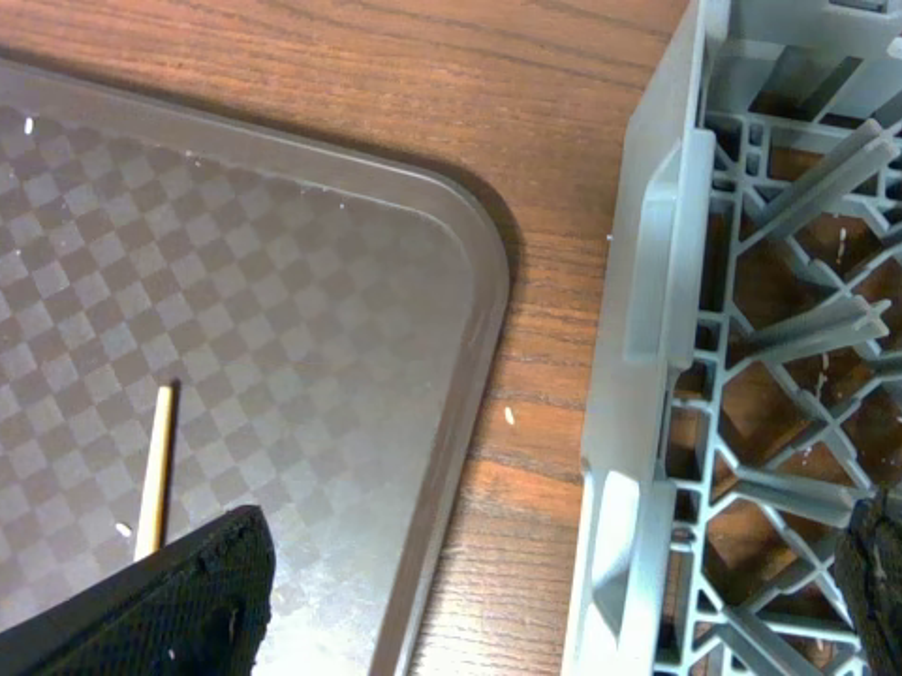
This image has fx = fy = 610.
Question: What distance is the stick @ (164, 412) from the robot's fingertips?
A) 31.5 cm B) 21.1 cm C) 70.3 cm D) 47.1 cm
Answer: B

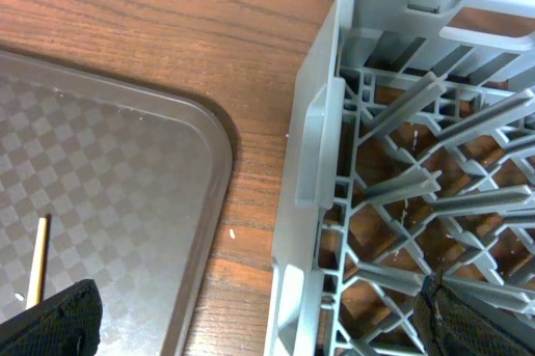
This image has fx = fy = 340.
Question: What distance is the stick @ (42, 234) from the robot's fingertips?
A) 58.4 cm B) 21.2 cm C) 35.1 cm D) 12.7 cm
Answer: B

